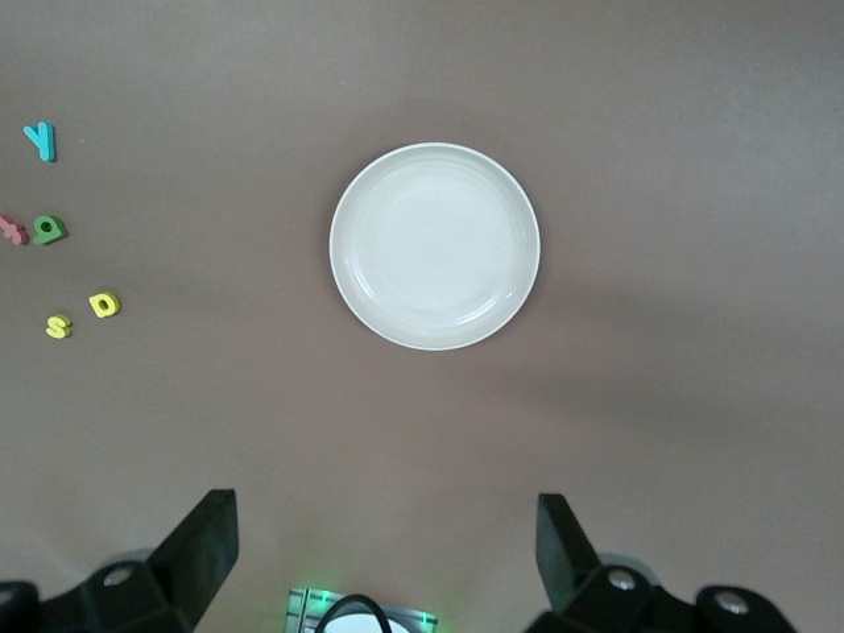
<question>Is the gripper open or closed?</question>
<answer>It is open.</answer>
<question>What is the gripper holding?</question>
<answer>The gripper isn't holding anything.</answer>
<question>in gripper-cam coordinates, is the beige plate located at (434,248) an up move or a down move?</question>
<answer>up</answer>
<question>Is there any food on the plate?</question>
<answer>No, the plate is empty.</answer>
